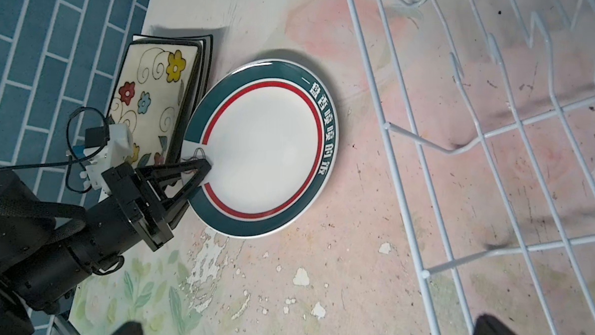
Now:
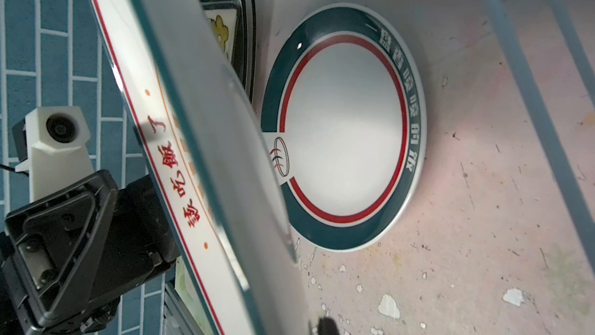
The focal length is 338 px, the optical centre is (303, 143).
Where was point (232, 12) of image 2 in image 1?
[193, 49]
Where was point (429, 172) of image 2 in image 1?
[337, 172]
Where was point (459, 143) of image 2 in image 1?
[356, 151]
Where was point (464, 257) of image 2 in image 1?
[356, 227]
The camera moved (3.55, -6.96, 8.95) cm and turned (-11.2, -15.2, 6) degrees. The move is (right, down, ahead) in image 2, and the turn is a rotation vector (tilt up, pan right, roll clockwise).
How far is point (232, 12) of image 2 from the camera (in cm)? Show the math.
Same point in image 1: (193, 49)
Lens distortion: small, but non-square pixels can throw off triangulation
Depth: about 39.7 cm
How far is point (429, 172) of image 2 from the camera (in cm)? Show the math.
Same point in image 1: (337, 172)
Lens distortion: small
Without the rotation = (337, 172) rotated by (11.2, 15.2, -6) degrees = (432, 96)
Parallax in y = 96 - 172 = -76 px
Pixels from centre = 96 - 143 = -47 px
Depth = (focal length * move down - pixels from centre * move ahead) / parallax = (338 * (-6.96) - (-47) * 8.95) / (-76) = (-2352.48 - (-420.65)) / (-76) = -1931.83 / (-76) = 25.4 cm
